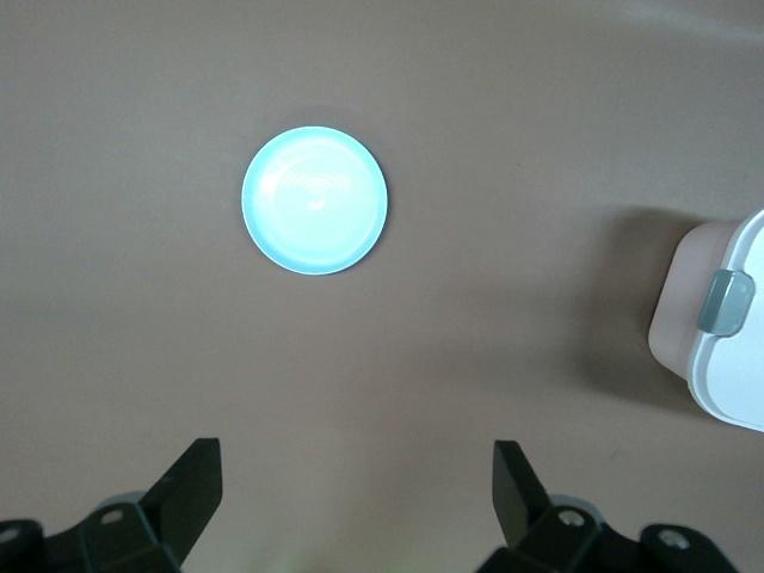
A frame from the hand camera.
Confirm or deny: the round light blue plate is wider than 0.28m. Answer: No.
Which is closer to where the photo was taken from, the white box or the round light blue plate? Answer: The white box.
